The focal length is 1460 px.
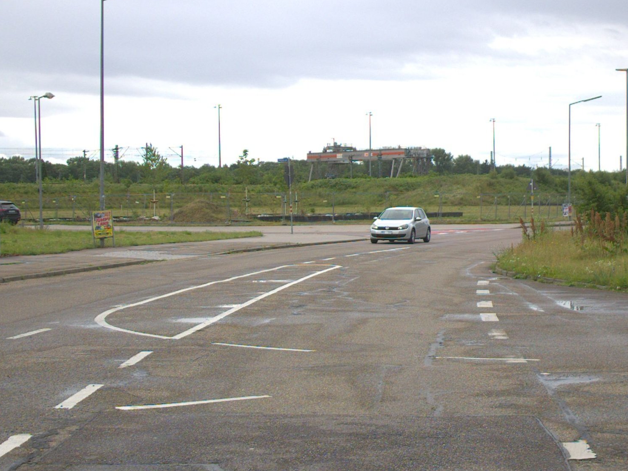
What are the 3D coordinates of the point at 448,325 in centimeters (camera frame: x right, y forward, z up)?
(184, 2002, -123)

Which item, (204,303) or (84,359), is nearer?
(84,359)

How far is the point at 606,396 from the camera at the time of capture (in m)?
12.3

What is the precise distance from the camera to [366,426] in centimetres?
1051

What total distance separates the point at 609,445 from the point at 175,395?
158 inches

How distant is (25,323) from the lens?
19.7 m

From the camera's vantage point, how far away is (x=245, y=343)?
17029 millimetres

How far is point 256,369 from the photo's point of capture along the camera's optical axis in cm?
1455

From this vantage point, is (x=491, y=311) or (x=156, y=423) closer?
(x=156, y=423)

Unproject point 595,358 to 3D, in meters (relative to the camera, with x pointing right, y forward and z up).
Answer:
(2.99, 15.49, -1.30)

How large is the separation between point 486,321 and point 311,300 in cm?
495

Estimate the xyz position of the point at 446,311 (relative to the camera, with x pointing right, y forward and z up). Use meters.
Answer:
(2.03, 22.31, -1.17)

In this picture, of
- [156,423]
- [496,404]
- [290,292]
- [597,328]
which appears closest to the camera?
[156,423]

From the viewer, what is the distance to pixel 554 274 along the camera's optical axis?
31.3m

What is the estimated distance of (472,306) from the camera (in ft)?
78.1

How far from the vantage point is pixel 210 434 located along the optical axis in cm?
1018

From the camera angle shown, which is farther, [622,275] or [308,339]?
[622,275]

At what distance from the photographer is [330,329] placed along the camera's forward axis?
63.3 ft

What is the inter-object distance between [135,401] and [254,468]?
3.23 m

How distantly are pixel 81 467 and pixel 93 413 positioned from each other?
2.29 m

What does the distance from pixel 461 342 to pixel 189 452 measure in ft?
28.0

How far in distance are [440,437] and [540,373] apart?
13.6 ft

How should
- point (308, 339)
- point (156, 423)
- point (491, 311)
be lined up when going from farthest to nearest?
1. point (491, 311)
2. point (308, 339)
3. point (156, 423)
